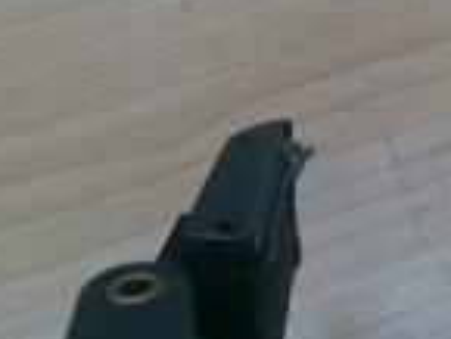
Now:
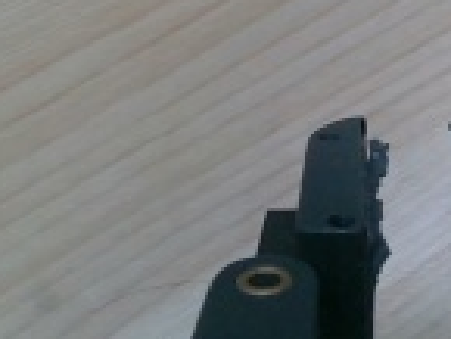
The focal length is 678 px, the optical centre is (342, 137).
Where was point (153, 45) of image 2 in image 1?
out of view
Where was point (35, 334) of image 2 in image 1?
out of view
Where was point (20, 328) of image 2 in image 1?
out of view
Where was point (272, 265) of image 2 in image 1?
on the gripper
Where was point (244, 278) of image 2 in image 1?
on the gripper
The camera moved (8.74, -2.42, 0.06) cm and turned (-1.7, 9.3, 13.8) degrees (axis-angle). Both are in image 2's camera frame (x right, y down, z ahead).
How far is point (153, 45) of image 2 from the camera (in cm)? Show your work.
Match in image 1: out of view, so can't triangulate
Depth by eye ~ 18.3 cm
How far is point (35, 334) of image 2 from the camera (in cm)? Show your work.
Match in image 1: out of view, so can't triangulate
Depth by eye ~ 14.9 cm
